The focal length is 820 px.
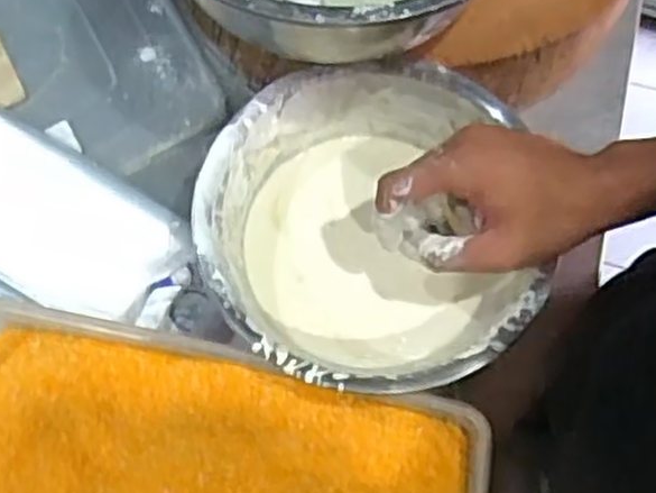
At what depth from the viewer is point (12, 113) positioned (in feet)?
2.074

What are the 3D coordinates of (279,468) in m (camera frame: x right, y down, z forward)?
(-0.031, 0.141, 0.520)

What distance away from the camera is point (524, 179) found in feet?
1.649

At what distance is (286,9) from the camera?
477mm

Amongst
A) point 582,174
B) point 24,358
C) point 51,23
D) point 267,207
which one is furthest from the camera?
point 51,23

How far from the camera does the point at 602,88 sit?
2.288 feet

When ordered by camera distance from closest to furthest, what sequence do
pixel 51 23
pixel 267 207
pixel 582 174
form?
pixel 582 174
pixel 267 207
pixel 51 23

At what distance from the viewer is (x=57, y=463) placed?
53.7cm

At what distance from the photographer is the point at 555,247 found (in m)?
0.511

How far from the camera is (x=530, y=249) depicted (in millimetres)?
511

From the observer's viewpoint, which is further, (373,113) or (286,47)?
(373,113)

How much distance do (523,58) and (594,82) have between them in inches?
4.68

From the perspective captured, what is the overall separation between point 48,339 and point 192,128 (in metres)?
0.205

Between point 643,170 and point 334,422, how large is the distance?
24.5cm

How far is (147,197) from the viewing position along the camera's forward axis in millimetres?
624

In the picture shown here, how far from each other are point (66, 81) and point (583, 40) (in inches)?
16.18

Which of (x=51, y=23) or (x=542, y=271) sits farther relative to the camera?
(x=51, y=23)

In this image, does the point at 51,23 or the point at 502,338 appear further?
the point at 51,23

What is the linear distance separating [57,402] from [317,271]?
8.08 inches

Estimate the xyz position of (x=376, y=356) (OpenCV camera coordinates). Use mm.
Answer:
(33, 78, 588)

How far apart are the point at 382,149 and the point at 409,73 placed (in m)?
0.066

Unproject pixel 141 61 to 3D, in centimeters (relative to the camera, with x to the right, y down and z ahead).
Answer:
(-15.7, -15.5, 67.7)

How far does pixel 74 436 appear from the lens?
0.543m
